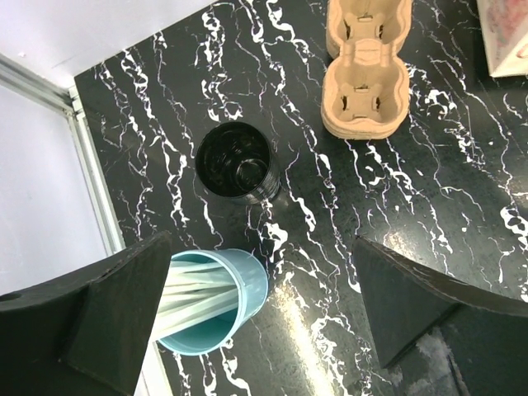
Which half, top or bottom, does the brown two-cup cardboard carrier occupy after the frame is given a three-quarter turn clockwise?
top
If an outpainting tool extended the scene outward past the teal cup seen at (209, 334), away from the brown two-cup cardboard carrier, which border would grow, left or right?
left
